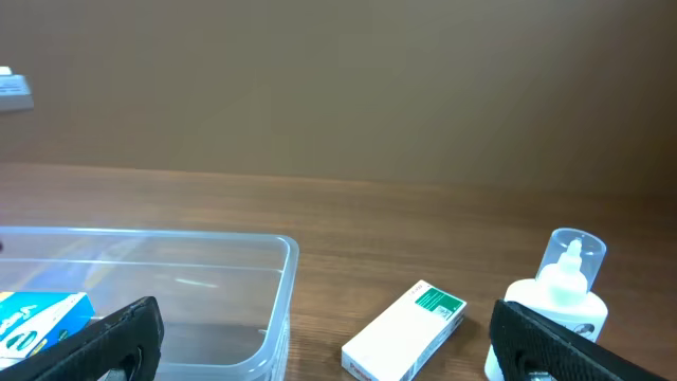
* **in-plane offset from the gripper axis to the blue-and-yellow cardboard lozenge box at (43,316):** 24.4 centimeters left, 14.4 centimeters down.
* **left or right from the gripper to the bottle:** Right.
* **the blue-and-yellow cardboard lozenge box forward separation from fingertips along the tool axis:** 14.0 centimeters.
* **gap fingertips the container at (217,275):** 23.8 centimeters.
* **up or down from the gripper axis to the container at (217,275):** Down.
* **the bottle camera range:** 22.3 centimeters.
